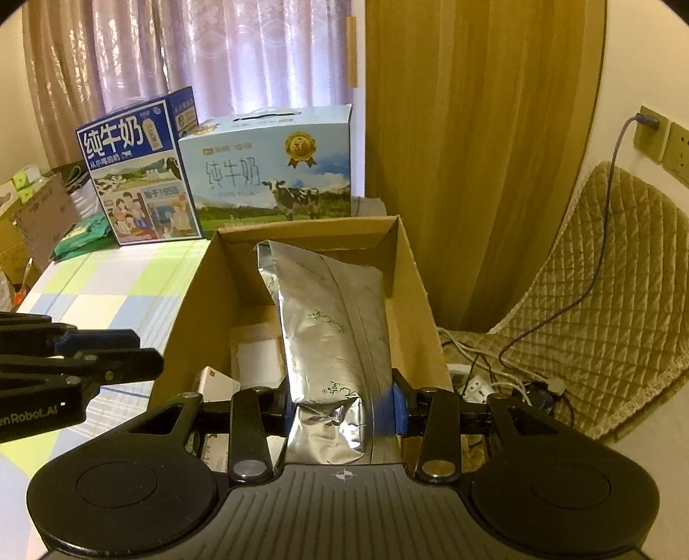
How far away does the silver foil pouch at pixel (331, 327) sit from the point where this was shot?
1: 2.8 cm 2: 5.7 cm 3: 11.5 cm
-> 3: 11.5 cm
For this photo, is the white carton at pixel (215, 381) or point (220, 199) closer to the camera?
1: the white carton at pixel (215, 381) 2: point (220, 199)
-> 1: the white carton at pixel (215, 381)
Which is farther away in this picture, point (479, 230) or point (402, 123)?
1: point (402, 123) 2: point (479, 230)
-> 2: point (479, 230)
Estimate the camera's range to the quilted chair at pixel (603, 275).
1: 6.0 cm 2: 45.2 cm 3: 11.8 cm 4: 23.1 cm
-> 2: 45.2 cm
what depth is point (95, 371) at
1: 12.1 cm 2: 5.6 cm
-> 1: 12.1 cm
